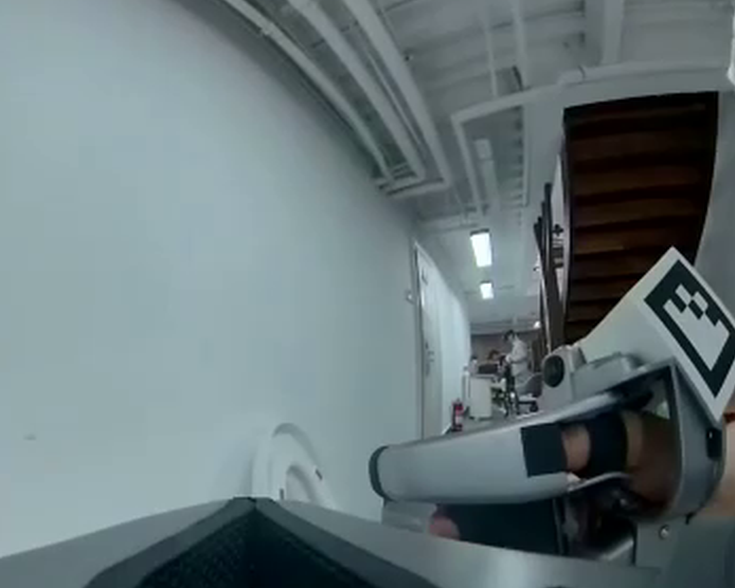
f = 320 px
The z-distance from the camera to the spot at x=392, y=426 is 2168 mm.
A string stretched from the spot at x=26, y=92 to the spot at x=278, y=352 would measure 1029 mm.
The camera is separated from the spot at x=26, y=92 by 372 mm.
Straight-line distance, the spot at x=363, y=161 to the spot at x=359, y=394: 1650 mm.
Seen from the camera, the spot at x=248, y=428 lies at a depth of 857 mm.
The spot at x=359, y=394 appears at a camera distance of 1666 mm.
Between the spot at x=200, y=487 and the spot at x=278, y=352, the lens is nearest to the spot at x=200, y=487.
